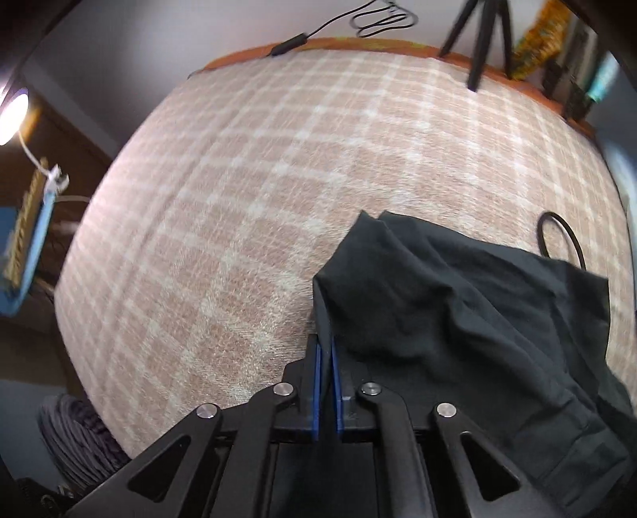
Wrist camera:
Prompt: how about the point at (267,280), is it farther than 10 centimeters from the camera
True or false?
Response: true

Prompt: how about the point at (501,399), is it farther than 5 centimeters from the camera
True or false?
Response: true

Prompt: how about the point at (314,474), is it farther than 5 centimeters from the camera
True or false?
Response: true

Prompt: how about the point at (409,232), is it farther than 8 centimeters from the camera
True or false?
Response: true

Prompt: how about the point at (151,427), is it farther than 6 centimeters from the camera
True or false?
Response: true

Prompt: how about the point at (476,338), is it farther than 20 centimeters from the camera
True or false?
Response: false

